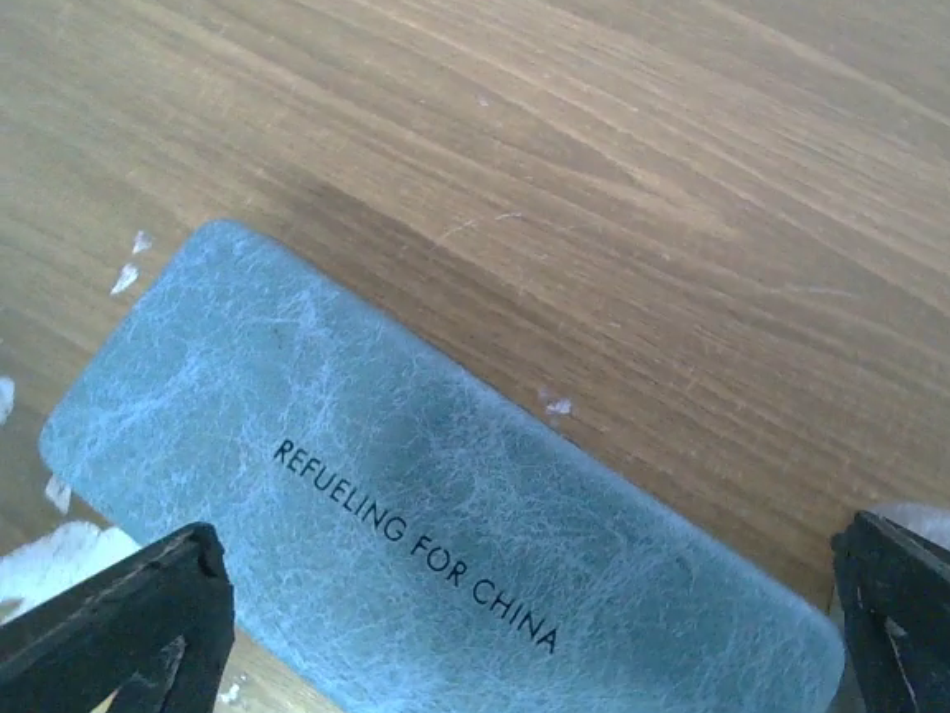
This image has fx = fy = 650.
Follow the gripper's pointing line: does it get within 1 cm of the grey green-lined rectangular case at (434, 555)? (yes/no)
No.

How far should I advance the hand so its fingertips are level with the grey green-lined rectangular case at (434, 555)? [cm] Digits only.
2.0

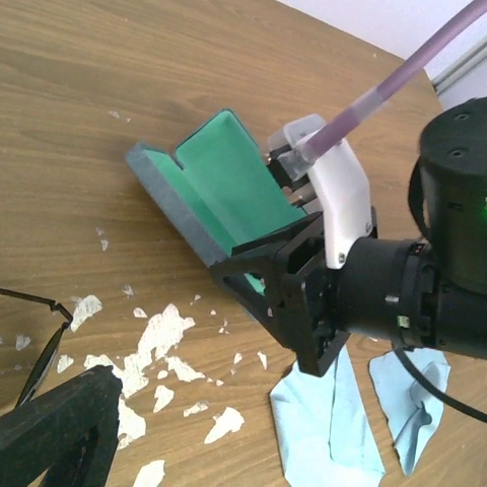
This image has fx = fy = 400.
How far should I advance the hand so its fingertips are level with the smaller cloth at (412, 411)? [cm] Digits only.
23.0

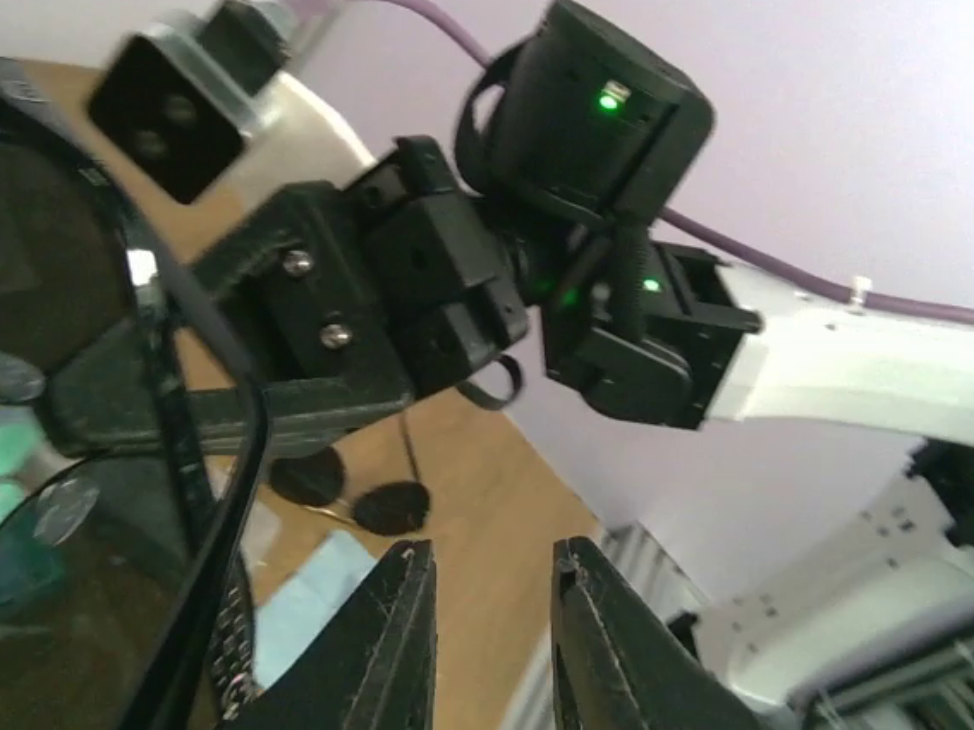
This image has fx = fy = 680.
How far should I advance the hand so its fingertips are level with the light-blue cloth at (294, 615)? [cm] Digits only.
24.9

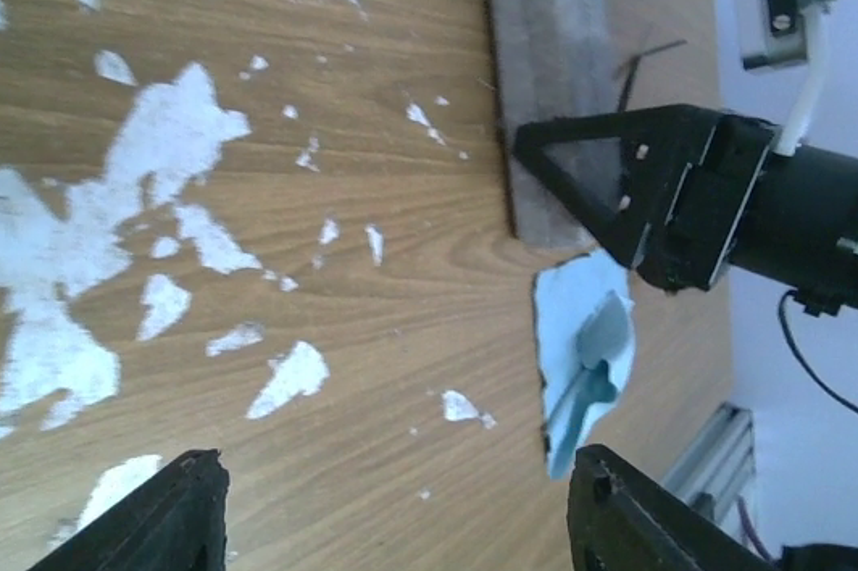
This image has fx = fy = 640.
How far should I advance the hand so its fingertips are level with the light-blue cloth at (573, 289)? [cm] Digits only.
25.1

